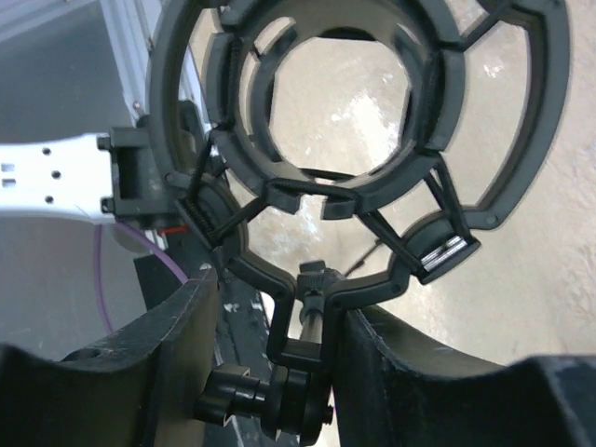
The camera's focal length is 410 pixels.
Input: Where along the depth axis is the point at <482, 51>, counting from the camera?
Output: 41.0 cm
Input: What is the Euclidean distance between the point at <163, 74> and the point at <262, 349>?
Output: 36.7 cm
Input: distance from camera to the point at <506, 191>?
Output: 10.2 cm
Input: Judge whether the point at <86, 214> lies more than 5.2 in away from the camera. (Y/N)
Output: Y
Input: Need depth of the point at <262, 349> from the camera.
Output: 42.6 cm
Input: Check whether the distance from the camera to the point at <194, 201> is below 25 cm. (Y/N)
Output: Y
